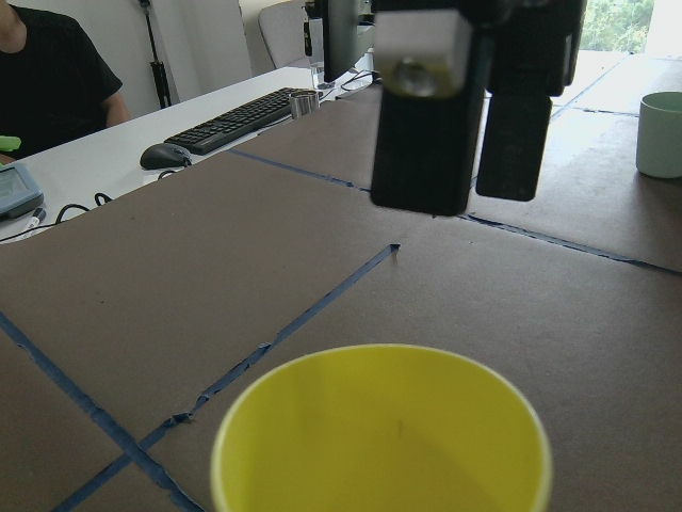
* **z offset the surface at (76, 409) from the surface at (398, 430):** 243 millimeters
* **depth of the surface at (585, 108):** 806 millimeters
* **the surface at (425, 267) distance from lens:** 482 millimeters
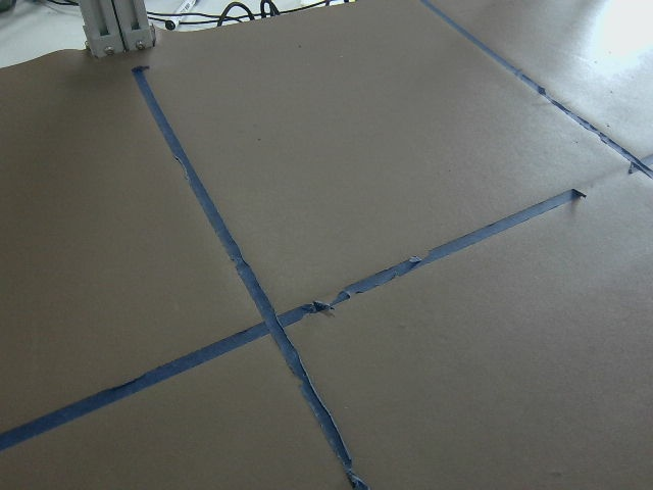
* **z offset the surface at (525, 191) from the surface at (398, 377):** 113 millimeters
* **depth of the surface at (14, 379):** 291 millimeters
* **the surface at (315, 231) distance from lens:** 377 millimeters
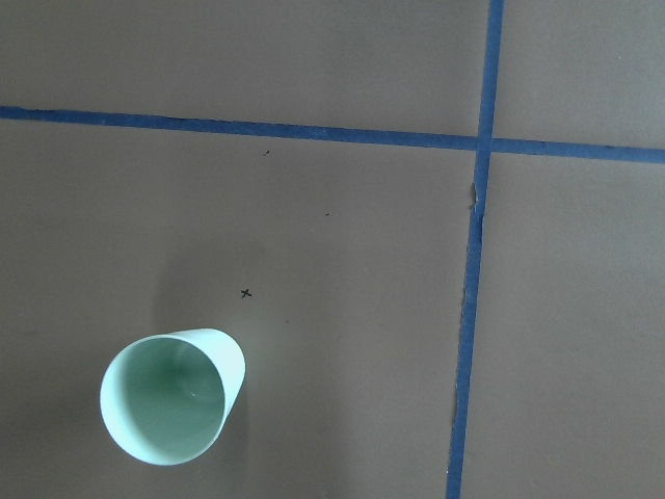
* **depth of the surface at (299, 224):** 358 millimeters
* **the surface at (417, 445) distance from lens:** 353 millimeters
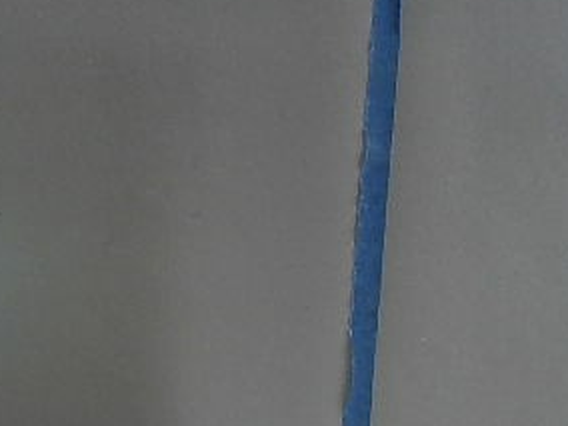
* **depth of the surface at (301, 173):** 326 millimeters
* **the surface at (447, 391) distance from lens:** 329 millimeters
